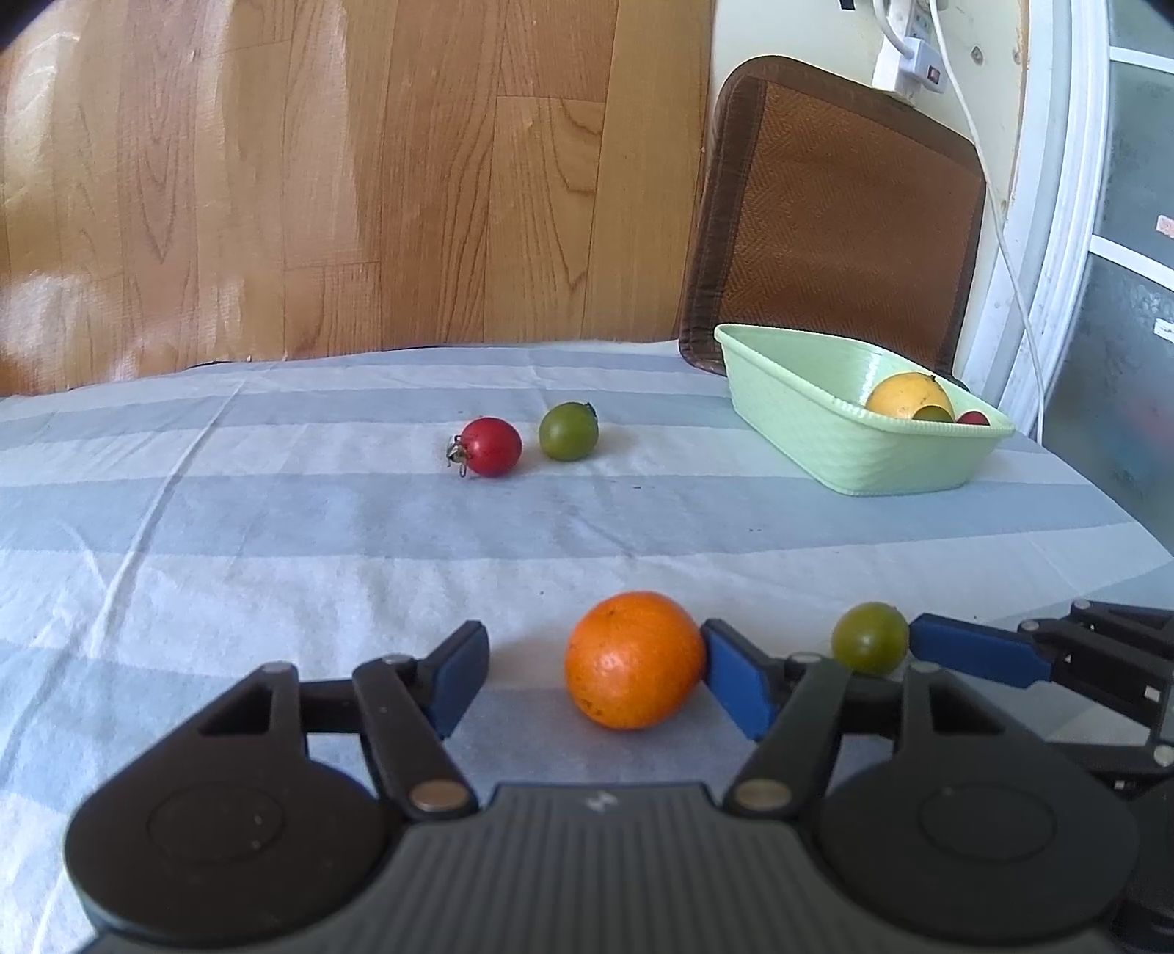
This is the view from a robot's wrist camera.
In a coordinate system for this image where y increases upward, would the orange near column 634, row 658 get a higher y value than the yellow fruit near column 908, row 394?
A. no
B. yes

A

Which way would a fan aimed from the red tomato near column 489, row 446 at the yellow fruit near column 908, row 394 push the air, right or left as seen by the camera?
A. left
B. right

B

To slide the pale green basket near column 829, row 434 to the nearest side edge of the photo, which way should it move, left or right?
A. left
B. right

B

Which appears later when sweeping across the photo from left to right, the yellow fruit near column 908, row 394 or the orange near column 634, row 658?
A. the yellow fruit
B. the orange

A

